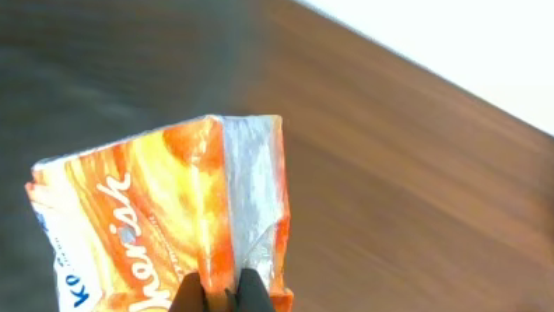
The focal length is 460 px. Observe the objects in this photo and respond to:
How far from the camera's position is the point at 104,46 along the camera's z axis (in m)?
0.48

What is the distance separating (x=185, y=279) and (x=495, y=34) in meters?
0.48

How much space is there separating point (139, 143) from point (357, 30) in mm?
505

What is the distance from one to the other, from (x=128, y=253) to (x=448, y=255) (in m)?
0.49

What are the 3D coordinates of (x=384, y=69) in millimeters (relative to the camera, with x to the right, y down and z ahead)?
(126, -105, 558)

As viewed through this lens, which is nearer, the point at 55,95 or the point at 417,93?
the point at 55,95

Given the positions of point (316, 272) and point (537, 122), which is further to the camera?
point (537, 122)

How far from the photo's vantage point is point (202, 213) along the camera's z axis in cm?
8.7

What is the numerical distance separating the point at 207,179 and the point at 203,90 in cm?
42.9

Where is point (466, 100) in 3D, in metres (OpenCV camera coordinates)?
(0.227, -0.069, 0.574)

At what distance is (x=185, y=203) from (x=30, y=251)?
38.5 cm

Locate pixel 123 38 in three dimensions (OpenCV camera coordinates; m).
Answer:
(-0.173, -0.133, 0.492)

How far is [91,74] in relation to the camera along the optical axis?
18.17 inches

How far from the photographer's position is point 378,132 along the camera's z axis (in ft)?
1.77

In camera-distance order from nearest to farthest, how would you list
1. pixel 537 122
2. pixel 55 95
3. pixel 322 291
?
1. pixel 55 95
2. pixel 322 291
3. pixel 537 122

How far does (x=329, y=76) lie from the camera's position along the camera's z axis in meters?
0.54

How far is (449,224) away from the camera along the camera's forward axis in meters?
0.54

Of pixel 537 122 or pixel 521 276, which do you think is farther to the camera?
pixel 537 122

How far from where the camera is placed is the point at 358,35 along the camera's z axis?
0.56 meters

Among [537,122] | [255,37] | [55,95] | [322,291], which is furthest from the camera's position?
[537,122]

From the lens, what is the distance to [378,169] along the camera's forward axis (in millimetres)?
529

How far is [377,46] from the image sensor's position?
562 millimetres

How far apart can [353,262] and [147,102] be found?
279 millimetres
